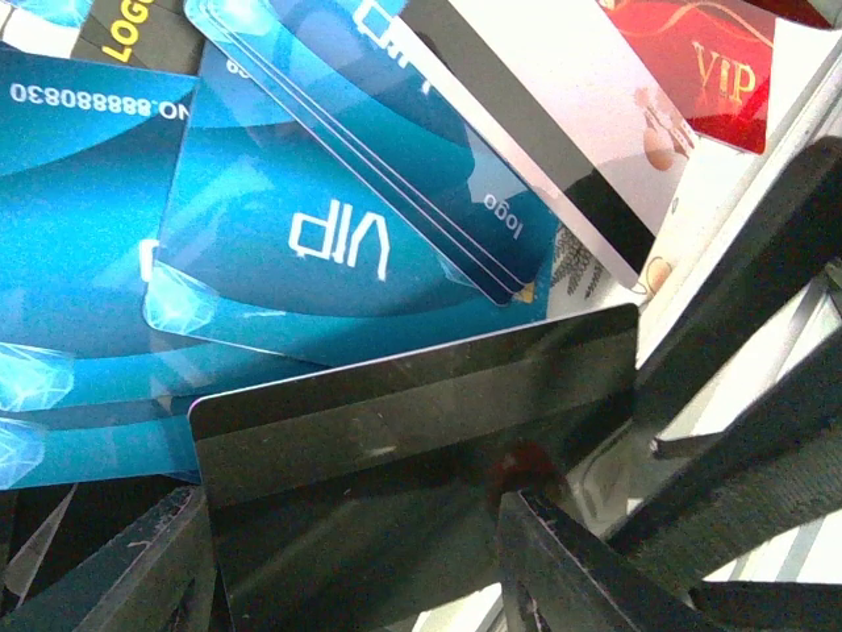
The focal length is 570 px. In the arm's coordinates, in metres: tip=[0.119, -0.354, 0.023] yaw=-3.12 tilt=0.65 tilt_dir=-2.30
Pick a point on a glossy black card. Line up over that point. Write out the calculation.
Glossy black card: pixel (421, 433)
Where the gripper would land: (346, 511)
Error right in the picture ≈ 0.013 m
Error up in the picture ≈ 0.013 m
Picture right, in the arm's axes = (cos(yaw), sin(yaw)) = (cos(-3.12), sin(-3.12)) = (-1.000, -0.022)
Picture up, in the arm's axes = (-sin(yaw), cos(yaw)) = (0.022, -1.000)
Move = error right * picture right + error up * picture up = 0.013 * (-1.000, -0.022) + 0.013 * (0.022, -1.000) = (-0.013, -0.013) m
Goal = tip + move = (0.119, -0.354) + (-0.013, -0.013) = (0.106, -0.367) m
Length of the move = sqrt((-0.013)^2 + (-0.013)^2) = 0.018 m
Lined up before moving (within 0.02 m)? 0.018 < 0.02, so yes
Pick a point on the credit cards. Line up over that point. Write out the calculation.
Credit cards: pixel (291, 252)
Where the gripper would land: (346, 511)
Error right in the picture ≈ -0.007 m
Error up in the picture ≈ 0.046 m
Picture right, in the arm's axes = (cos(yaw), sin(yaw)) = (cos(-3.12), sin(-3.12)) = (-1.000, -0.022)
Picture up, in the arm's axes = (-sin(yaw), cos(yaw)) = (0.022, -1.000)
Move = error right * picture right + error up * picture up = -0.007 * (-1.000, -0.022) + 0.046 * (0.022, -1.000) = (0.008, -0.046) m
Goal = tip + move = (0.119, -0.354) + (0.008, -0.046) = (0.127, -0.400) m
Length of the move = sqrt(0.008^2 + (-0.046)^2) = 0.047 m
Lined up before moving (within 0.02 m)? 0.047 >= 0.02, so no
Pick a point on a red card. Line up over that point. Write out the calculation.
Red card: pixel (712, 66)
Where the gripper would land: (346, 511)
Error right in the picture ≈ 0.122 m
Error up in the picture ≈ 0.105 m
Picture right, in the arm's axes = (cos(yaw), sin(yaw)) = (cos(-3.12), sin(-3.12)) = (-1.000, -0.022)
Picture up, in the arm's axes = (-sin(yaw), cos(yaw)) = (0.022, -1.000)
Move = error right * picture right + error up * picture up = 0.122 * (-1.000, -0.022) + 0.105 * (0.022, -1.000) = (-0.120, -0.108) m
Goal = tip + move = (0.119, -0.354) + (-0.120, -0.108) = (-0.001, -0.462) m
Length of the move = sqrt((-0.120)^2 + (-0.108)^2) = 0.161 m
Lined up before moving (within 0.02 m)? 0.161 >= 0.02, so no
